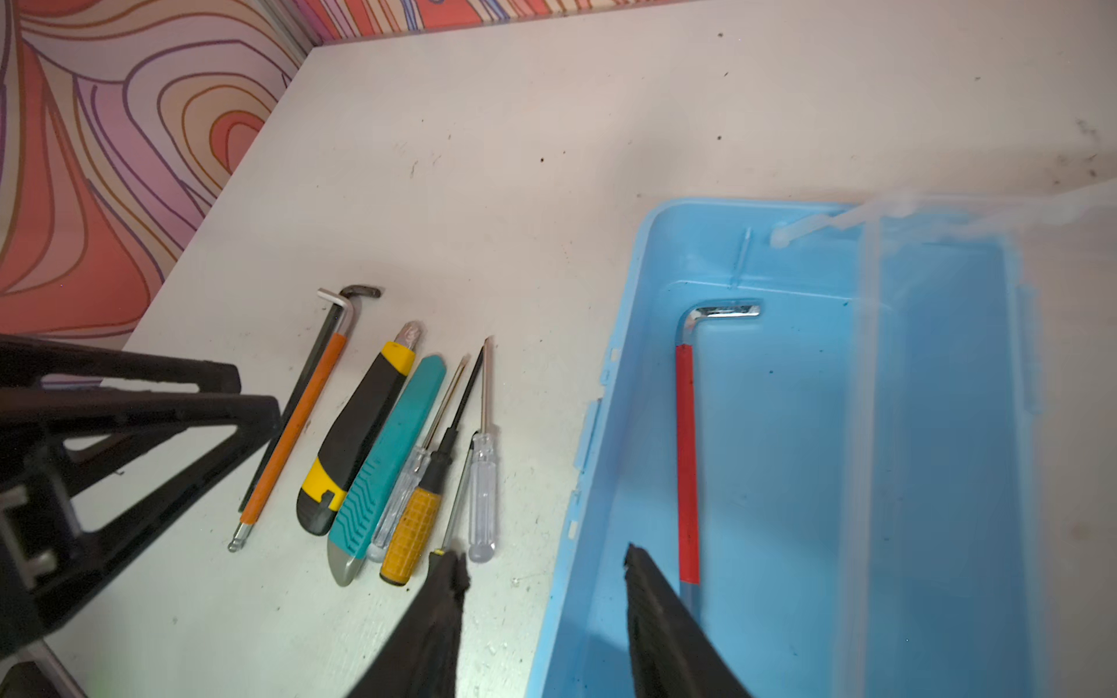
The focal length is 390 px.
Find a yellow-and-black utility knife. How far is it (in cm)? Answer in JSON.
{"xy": [355, 430], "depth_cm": 30.0}
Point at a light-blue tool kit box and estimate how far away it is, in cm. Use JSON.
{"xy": [886, 425], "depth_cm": 21.1}
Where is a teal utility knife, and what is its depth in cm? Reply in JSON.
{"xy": [362, 507], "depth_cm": 27.5}
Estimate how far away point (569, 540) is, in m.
0.174
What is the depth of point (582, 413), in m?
0.266
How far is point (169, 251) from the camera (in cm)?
54.1
